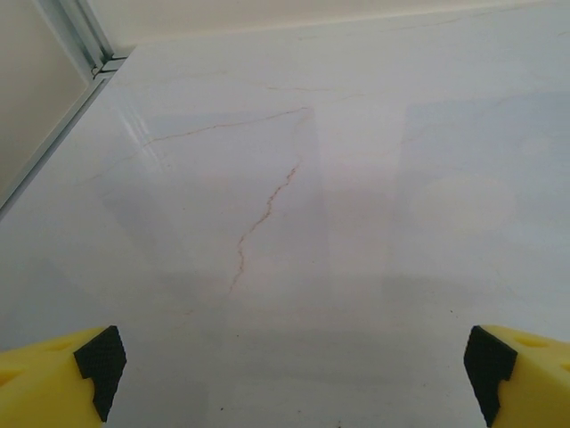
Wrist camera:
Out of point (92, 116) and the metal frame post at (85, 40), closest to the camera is point (92, 116).
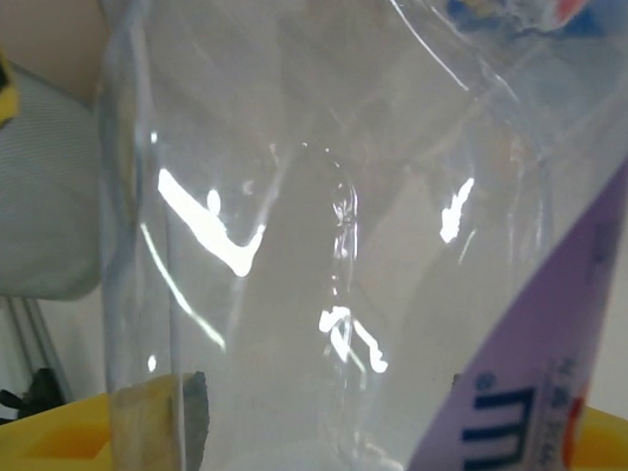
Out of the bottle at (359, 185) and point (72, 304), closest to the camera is the bottle at (359, 185).
